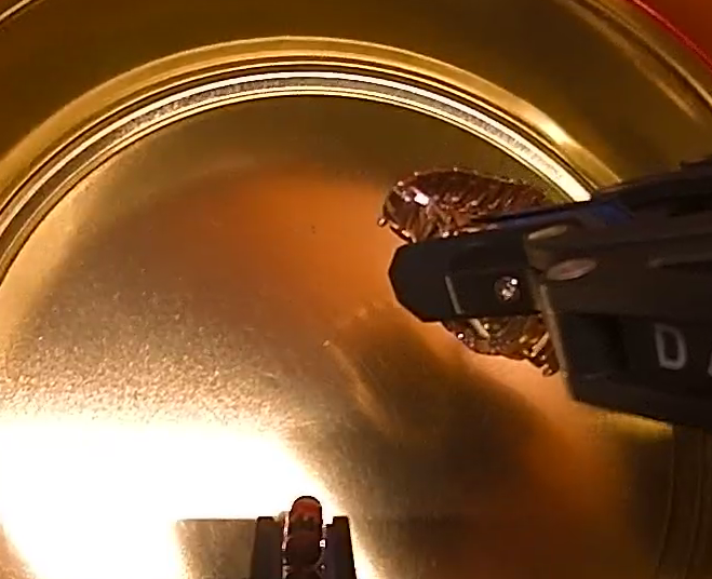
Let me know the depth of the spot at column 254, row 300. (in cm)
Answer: 20.0 cm.
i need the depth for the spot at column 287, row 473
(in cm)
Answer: 18.2 cm.
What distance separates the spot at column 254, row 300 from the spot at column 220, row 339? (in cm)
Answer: 1.6 cm.
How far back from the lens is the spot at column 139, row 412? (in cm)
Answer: 17.9 cm.
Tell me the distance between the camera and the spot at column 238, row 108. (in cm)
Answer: 22.4 cm.
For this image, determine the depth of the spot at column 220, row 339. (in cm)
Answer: 19.3 cm.
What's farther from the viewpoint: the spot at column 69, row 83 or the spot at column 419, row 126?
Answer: The spot at column 419, row 126.
